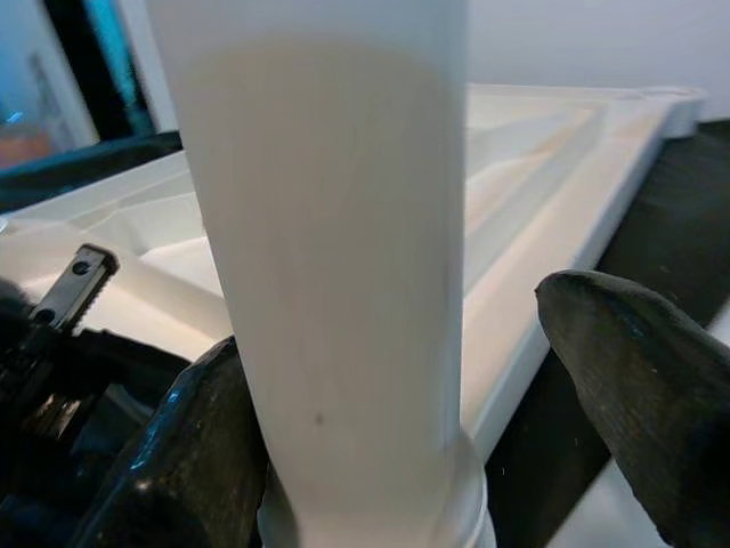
From the viewpoint of this photo, the upright leg @ column 342, row 263 is 57 millimeters away.
The camera is separated from the surface at column 306, row 506 by 71 millimeters.
In the real scene, the surface at column 316, row 150 and the upright leg @ column 342, row 263 are separated by 14 millimeters, point to point.
